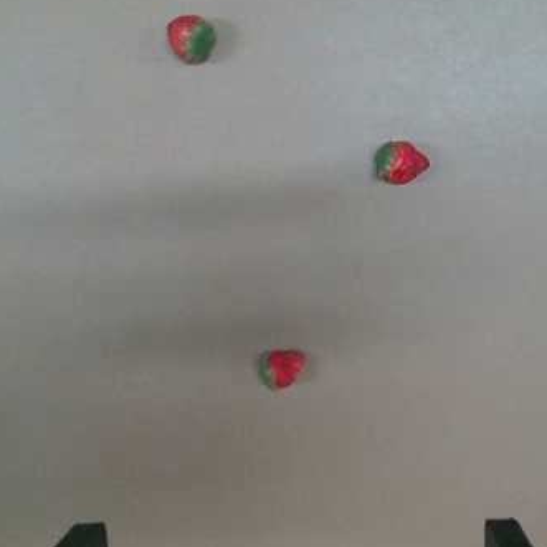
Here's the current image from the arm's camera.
I need to point straight at the strawberry at pixel <192, 37>. How much left/right, how much up/down? Reply in plain English. About 91 millimetres left and 207 millimetres up.
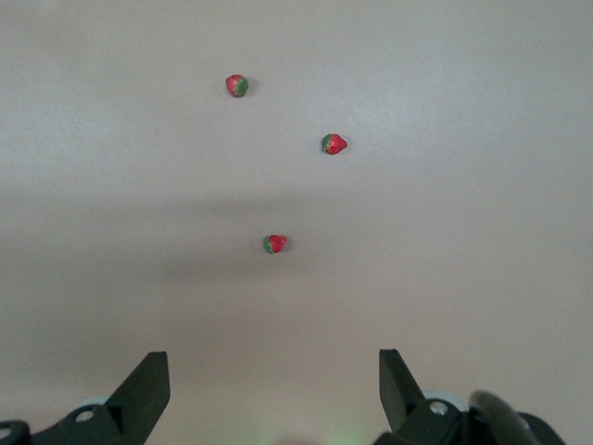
I need to point straight at the strawberry at pixel <332, 144>. How much left/right, how much up/down? Reply in plain English. About 67 millimetres right and 137 millimetres up.
